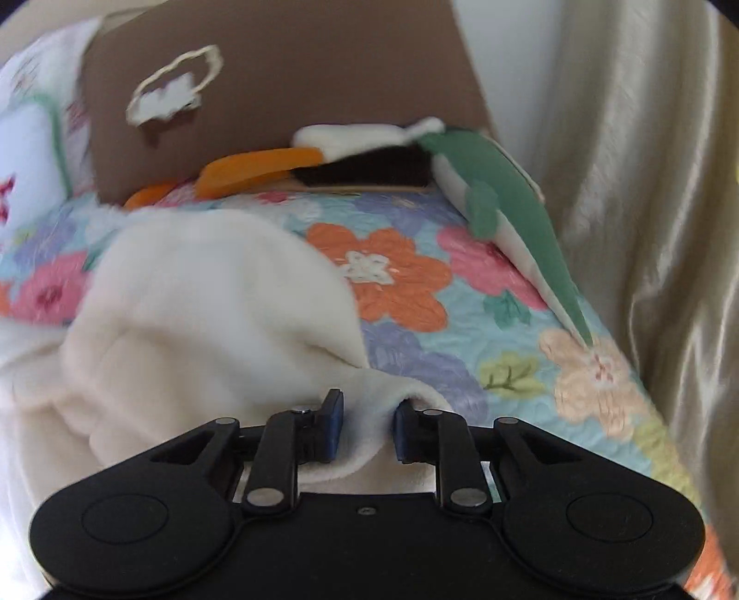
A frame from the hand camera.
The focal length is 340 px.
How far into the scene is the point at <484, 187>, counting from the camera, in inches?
15.0 inches.
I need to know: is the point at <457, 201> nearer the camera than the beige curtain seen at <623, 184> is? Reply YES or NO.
YES.
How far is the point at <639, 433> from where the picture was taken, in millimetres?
238 millimetres.
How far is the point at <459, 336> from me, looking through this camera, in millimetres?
307 millimetres.
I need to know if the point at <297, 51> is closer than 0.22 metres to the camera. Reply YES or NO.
NO.
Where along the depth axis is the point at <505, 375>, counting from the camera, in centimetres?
28.0 centimetres.
